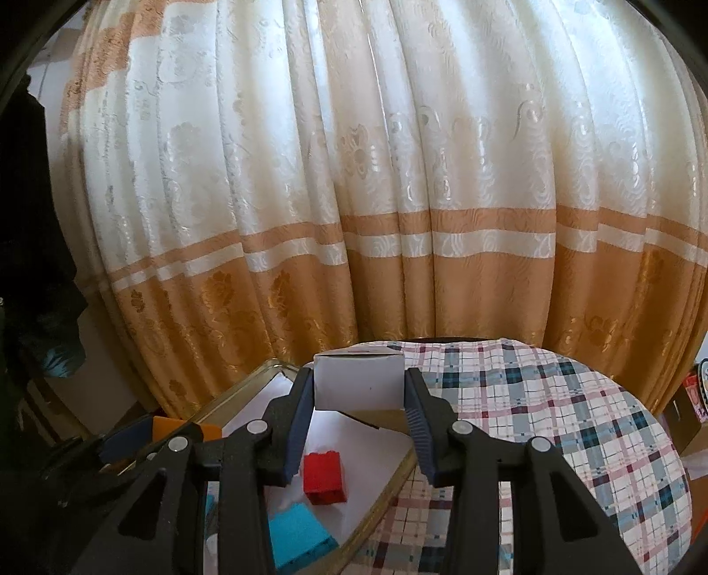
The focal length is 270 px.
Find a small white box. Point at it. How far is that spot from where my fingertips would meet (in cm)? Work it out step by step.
Where the fingertips would meet: pixel (359, 379), depth: about 12.9 cm
Small white box: pixel (362, 378), depth: about 11.1 cm
Ahead = object depth - fingertip depth = 11.1 - 12.9 = -1.8 cm
Right of the fingertips: about 0.1 cm
Down from the fingertips: about -0.6 cm
Total distance = sqrt(ahead^2 + right^2 + down^2) = sqrt((-1.8)^2 + 0.1^2 + (-0.6)^2) = 1.9 cm
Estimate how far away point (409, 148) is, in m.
0.316
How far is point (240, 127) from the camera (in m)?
0.335
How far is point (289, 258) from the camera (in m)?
0.492
